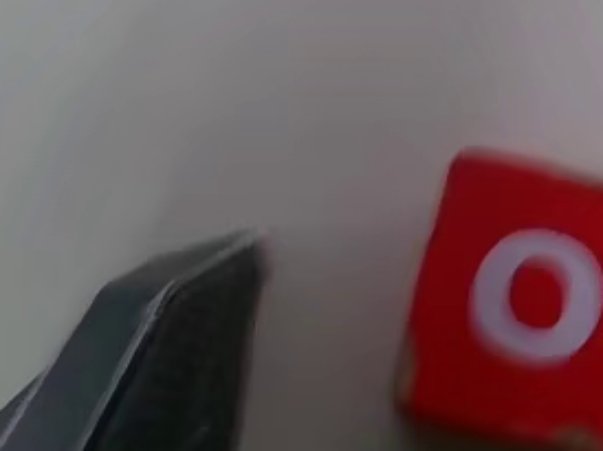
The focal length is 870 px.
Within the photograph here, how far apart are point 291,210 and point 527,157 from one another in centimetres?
2.8

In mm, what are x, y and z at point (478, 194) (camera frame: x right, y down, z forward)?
(19, -3, 90)

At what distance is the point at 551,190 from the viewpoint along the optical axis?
0.089 meters

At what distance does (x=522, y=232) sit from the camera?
8.8 centimetres

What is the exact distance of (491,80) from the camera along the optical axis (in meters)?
0.102

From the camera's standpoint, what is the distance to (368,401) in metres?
0.094

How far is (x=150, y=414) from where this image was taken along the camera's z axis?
0.233 feet

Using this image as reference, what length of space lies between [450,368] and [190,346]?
0.025 metres

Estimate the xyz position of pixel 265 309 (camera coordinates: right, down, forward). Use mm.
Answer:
(-4, 9, 99)

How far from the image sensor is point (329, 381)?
0.095 m

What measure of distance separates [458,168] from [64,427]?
47 millimetres

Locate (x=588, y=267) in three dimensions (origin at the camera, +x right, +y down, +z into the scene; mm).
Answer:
(30, 4, 87)

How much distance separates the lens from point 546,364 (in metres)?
0.083

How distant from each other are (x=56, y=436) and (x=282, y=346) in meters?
0.035

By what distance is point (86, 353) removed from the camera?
0.237 ft

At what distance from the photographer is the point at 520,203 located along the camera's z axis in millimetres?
89
